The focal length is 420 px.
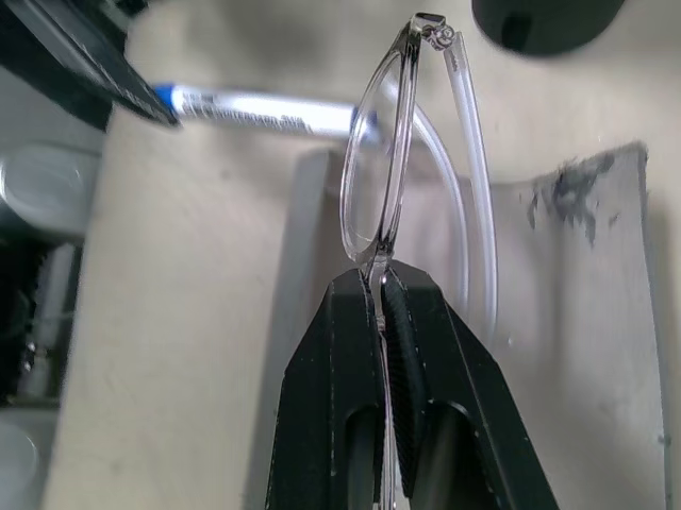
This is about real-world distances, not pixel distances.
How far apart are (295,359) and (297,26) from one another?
189 millimetres

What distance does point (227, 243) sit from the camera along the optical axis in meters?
0.18

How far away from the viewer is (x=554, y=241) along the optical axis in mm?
145

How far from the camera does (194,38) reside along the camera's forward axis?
21.6 cm

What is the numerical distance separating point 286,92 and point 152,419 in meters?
0.15

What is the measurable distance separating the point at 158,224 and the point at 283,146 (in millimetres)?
68

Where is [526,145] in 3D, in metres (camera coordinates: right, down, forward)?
(0.075, -0.042, 0.163)

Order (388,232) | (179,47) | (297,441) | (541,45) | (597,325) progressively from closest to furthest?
(297,441) < (388,232) < (597,325) < (541,45) < (179,47)

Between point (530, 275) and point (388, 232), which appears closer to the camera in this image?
point (388, 232)

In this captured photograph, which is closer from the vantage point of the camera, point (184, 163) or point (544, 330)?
point (544, 330)

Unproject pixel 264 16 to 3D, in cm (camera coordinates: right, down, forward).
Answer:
(-3.6, -12.0, 21.1)

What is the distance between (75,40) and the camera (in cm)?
12.3

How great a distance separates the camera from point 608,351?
0.13 meters

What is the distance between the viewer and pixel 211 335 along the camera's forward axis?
17.1 cm

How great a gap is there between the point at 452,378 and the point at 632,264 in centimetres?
9.7

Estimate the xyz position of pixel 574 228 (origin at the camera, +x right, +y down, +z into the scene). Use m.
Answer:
(0.081, -0.008, 0.142)

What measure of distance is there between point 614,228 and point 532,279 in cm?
2.9

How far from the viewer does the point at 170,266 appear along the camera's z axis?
0.609ft

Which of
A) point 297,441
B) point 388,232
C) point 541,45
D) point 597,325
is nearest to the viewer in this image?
point 297,441

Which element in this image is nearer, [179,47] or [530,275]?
[530,275]

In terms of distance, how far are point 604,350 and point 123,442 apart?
0.588 ft

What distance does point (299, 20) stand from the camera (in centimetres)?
20.6

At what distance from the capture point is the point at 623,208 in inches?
5.07
